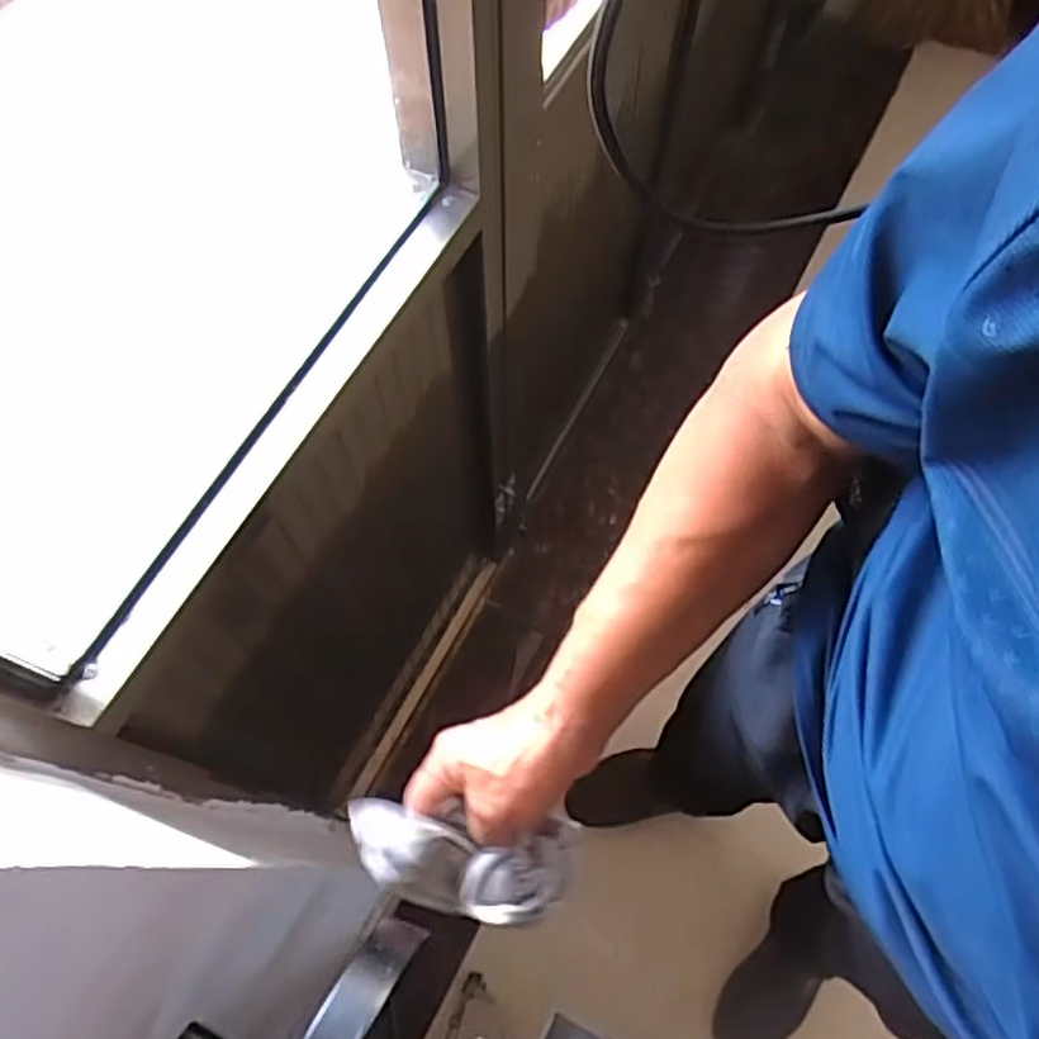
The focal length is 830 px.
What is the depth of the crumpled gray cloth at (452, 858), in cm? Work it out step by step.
Edges: (356, 851), (569, 875)
True span ≈ 13.8 cm
Span in pixels = √((569 − 356)² + (875 − 851)²) = 214 px
Distance = focal length × true span / span in pixels = 830 × 13.8 / 214 = 53.5 cm
